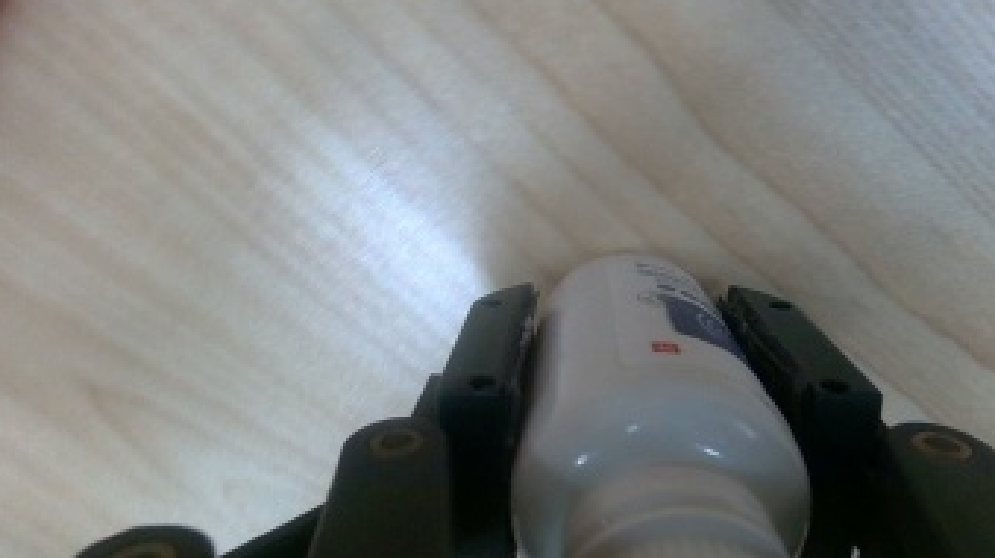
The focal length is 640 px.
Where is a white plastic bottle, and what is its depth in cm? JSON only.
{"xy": [658, 491], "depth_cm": 6.1}
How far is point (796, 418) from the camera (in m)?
0.074
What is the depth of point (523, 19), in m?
0.098
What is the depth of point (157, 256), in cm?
11.3
